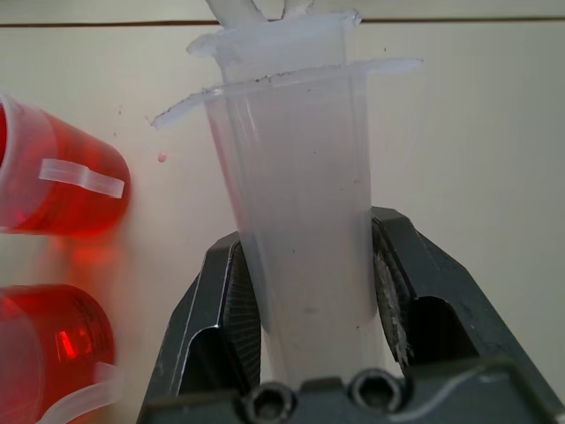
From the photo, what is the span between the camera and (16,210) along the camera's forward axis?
0.148m

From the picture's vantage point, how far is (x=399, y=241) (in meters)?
0.070

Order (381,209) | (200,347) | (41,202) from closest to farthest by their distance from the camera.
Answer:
(200,347)
(381,209)
(41,202)

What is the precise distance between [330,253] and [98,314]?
16.5cm

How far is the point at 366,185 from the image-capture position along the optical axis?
0.076m

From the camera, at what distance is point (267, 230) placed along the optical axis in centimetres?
7.4

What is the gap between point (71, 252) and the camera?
0.196 m

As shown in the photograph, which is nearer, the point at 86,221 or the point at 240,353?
the point at 240,353

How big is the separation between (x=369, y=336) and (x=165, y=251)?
131mm

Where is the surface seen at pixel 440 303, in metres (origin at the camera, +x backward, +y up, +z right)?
(-0.059, -0.016, 0.028)

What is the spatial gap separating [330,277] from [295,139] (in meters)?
0.031

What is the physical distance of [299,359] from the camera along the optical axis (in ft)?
0.279

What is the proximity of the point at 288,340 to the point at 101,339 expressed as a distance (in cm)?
14.3

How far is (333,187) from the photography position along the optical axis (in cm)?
7.2

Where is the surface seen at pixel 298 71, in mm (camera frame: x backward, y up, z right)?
(-67, 27, 4)

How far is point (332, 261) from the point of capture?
0.249 feet

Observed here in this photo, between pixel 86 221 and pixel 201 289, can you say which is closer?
pixel 201 289

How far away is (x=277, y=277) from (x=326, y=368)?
2.8 centimetres

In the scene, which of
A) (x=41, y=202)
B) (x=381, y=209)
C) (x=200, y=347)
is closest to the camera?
(x=200, y=347)

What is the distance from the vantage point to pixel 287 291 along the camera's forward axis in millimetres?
79

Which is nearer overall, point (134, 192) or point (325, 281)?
point (325, 281)

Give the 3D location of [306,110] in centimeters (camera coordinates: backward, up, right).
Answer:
(-6.8, 2.0, 0.5)

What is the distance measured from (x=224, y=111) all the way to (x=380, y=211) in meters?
0.042
